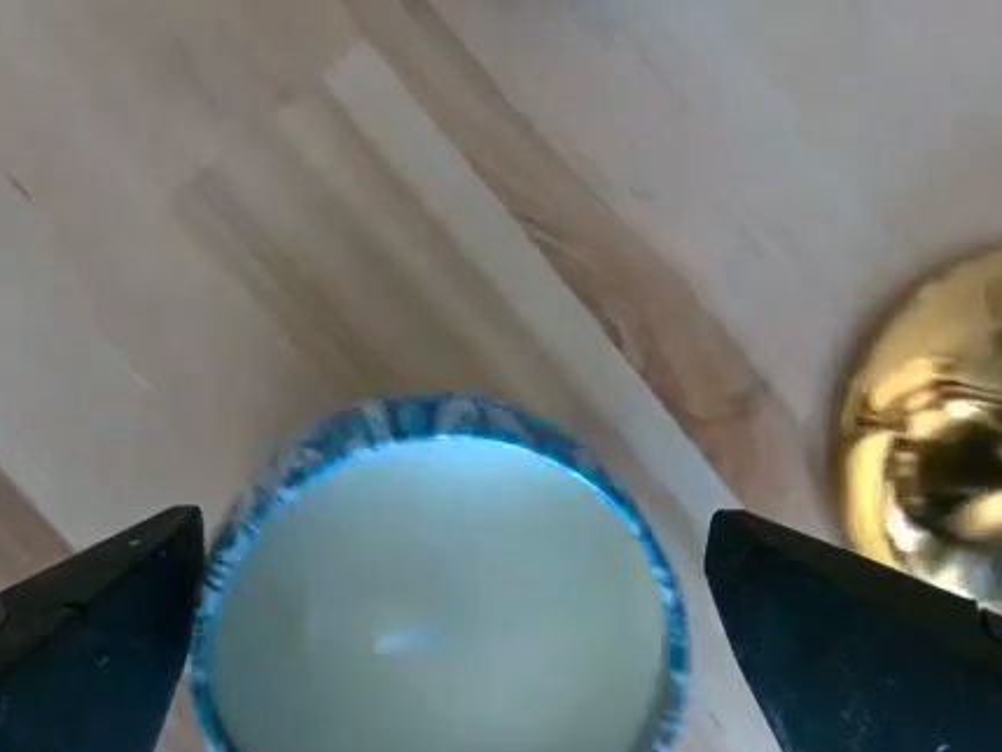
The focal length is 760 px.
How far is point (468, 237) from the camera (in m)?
0.12
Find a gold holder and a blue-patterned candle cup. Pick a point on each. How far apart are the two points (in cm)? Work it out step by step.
Gold holder: pixel (984, 447), depth ≈ 11.1 cm
Blue-patterned candle cup: pixel (440, 666), depth ≈ 10.2 cm
Offset in the image plane ≈ 8.7 cm
Depth offset = 11.1 - 10.2 = 0.9 cm
Straight-line distance = √(offset in the image plane² + depth offset²) = √(8.7² + 0.9²) = 8.7 cm
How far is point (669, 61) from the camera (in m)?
0.11
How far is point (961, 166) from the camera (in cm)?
11.6
